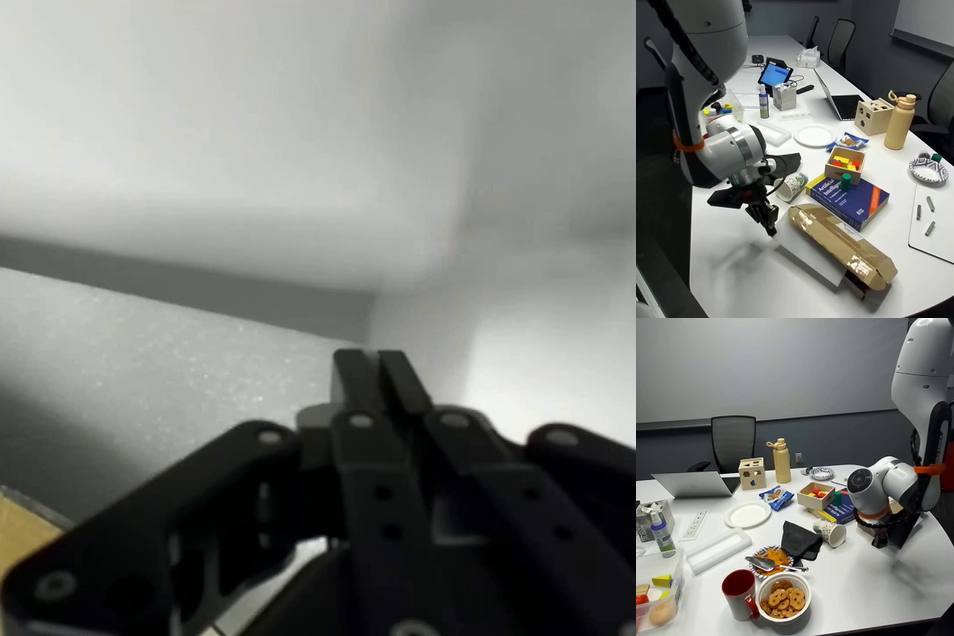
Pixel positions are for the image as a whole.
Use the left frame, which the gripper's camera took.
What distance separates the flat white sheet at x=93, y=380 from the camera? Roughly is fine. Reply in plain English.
It's roughly 25 cm from the lens.
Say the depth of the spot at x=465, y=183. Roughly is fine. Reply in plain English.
The spot at x=465, y=183 sits about 20 cm away.
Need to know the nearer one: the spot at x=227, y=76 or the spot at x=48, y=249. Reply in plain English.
That's the spot at x=227, y=76.
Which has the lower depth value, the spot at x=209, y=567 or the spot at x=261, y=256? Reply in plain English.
Pretty sure it's the spot at x=209, y=567.
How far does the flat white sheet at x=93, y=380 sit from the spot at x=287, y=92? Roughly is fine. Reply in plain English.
Somewhere around 13 cm.
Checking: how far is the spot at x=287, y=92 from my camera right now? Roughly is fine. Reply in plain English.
It's 22 cm away.
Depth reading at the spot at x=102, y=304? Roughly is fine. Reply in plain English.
Roughly 25 cm.
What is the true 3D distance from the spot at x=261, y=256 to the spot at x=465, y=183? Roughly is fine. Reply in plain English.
They're about 8 cm apart.
